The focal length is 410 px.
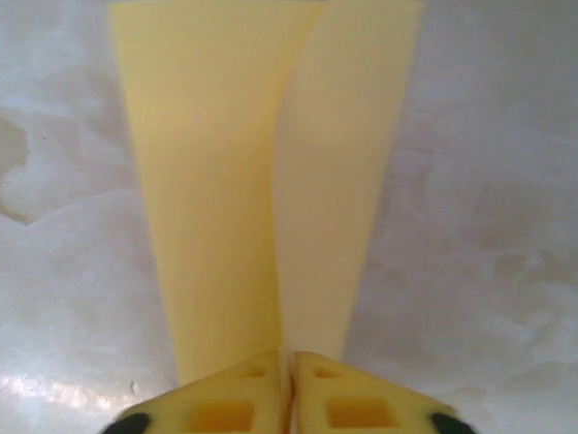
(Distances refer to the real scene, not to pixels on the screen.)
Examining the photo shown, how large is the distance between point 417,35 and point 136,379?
12.1 centimetres

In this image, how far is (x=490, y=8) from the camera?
11.2 cm

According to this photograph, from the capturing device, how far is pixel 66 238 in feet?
0.349

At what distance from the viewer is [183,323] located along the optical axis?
0.110m

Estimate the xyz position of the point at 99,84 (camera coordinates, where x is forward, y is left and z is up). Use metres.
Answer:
(0.105, 0.049, 0.034)

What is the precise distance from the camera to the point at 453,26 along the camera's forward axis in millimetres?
111

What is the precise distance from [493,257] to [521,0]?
2.85 inches

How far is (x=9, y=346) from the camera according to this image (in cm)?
10.7

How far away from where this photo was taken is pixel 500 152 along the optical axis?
114mm

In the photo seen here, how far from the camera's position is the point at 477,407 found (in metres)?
0.117

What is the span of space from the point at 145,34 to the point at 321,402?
97mm

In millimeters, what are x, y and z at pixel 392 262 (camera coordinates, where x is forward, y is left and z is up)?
(113, -29, -13)

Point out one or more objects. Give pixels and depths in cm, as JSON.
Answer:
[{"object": "paper plane", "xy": [268, 172], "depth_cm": 10.9}]

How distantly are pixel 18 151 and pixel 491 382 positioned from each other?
146mm

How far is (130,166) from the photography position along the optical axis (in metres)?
0.107
